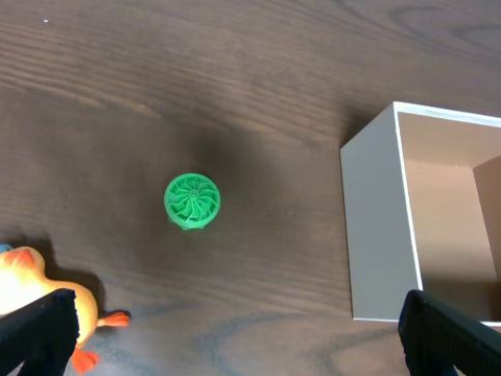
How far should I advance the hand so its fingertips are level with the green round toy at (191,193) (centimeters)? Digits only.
20
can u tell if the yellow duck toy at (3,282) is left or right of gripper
left
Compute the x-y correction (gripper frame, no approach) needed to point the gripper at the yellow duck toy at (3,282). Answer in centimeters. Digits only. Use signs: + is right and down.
-17, 10
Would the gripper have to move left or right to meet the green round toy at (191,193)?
left
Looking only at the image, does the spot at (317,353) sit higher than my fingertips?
no
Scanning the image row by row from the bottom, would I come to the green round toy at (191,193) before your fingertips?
no
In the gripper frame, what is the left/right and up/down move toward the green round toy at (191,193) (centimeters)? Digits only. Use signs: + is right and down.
-4, 7
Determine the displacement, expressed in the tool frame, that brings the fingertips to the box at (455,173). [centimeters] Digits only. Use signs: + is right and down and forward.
27, 10, 31
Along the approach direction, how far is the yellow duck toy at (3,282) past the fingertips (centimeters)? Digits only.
12
